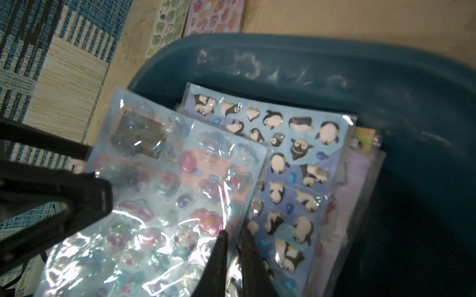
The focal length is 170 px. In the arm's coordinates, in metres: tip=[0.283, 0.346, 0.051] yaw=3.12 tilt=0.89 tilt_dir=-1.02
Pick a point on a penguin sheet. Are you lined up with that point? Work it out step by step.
Penguin sheet: pixel (296, 167)
Where the gripper would land if lowered straight down: (236, 242)
Error right in the picture ≈ 0.036 m
Error up in the picture ≈ 0.038 m
Picture right, in the arm's axes = (cos(yaw), sin(yaw)) = (cos(3.12), sin(3.12)) = (-1.000, 0.022)
Picture up, in the arm's axes = (-sin(yaw), cos(yaw)) = (-0.022, -1.000)
Move = error right * picture right + error up * picture up = 0.036 * (-1.000, 0.022) + 0.038 * (-0.022, -1.000) = (-0.037, -0.037) m
New position = tip + move = (0.283, 0.346) + (-0.037, -0.037) = (0.246, 0.309) m
Distance to move = sqrt((-0.037)^2 + (-0.037)^2) = 0.052 m
Lined up (within 0.02 m)? 0.052 >= 0.02, so no
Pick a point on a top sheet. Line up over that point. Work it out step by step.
Top sheet: pixel (167, 192)
Where the gripper would land if lowered straight down: (236, 242)
Error right in the picture ≈ -0.041 m
Error up in the picture ≈ 0.025 m
Picture right, in the arm's axes = (cos(yaw), sin(yaw)) = (cos(3.12), sin(3.12)) = (-1.000, 0.022)
Picture up, in the arm's axes = (-sin(yaw), cos(yaw)) = (-0.022, -1.000)
Move = error right * picture right + error up * picture up = -0.041 * (-1.000, 0.022) + 0.025 * (-0.022, -1.000) = (0.040, -0.026) m
New position = tip + move = (0.283, 0.346) + (0.040, -0.026) = (0.323, 0.320) m
Distance to move = sqrt(0.040^2 + (-0.026)^2) = 0.048 m
Lined up before moving (within 0.02 m)? 0.048 >= 0.02, so no
